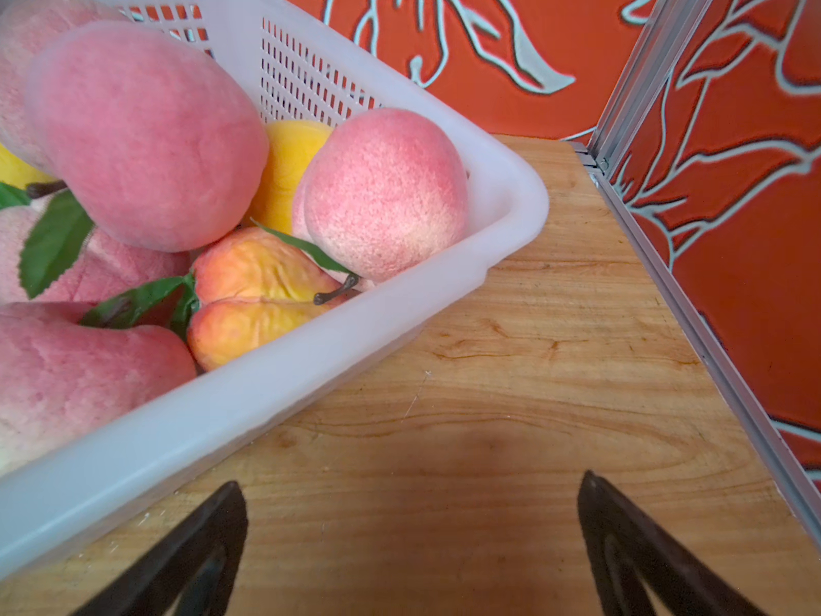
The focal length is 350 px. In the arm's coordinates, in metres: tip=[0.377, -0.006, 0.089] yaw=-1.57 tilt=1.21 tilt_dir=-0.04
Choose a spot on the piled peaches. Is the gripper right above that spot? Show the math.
Piled peaches: at (145, 133)
Spot straight below the gripper: (397, 552)
Gap right in the image ≈ -0.090 m
Gap up in the image ≈ 0.080 m
Image right, in the arm's axes = (cos(yaw), sin(yaw)) = (cos(-1.57), sin(-1.57)) = (0.001, -1.000)
Image up, in the arm's axes = (-sin(yaw), cos(yaw)) = (1.000, 0.001)
Move = gap right × image right + gap up × image up = -0.090 × (0.001, -1.000) + 0.080 × (1.000, 0.001) = (0.080, 0.090) m
New position = tip + move = (0.377, -0.006) + (0.080, 0.090) = (0.457, 0.084) m
Length of the move = √(0.080² + 0.090²) = 0.120 m
Lined up (within 0.02 m)? 0.120 ≥ 0.02, so no
